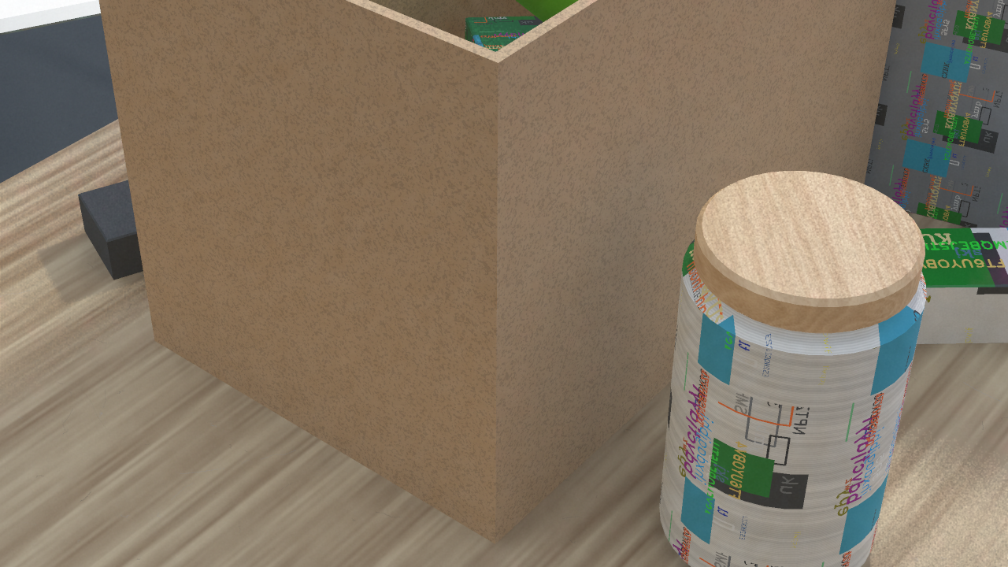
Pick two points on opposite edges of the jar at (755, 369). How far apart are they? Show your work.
Actual size ≈ 8.3 cm
Edges: (673, 361), (907, 384)
Apparent size = sqrt((907 - 673)^2 + (384 - 361)^2) = 235 px
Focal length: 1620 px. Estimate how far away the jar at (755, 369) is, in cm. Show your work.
Distance = focal length * actual size / apparent size = 1620 * 8.3 / 235 = 57.2 cm
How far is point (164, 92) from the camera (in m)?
0.64
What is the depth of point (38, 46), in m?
2.73
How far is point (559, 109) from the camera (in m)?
0.55
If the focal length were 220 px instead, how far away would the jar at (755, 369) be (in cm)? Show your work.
Distance = focal length * actual size / apparent size = 220 * 8.3 / 235 = 7.8 cm
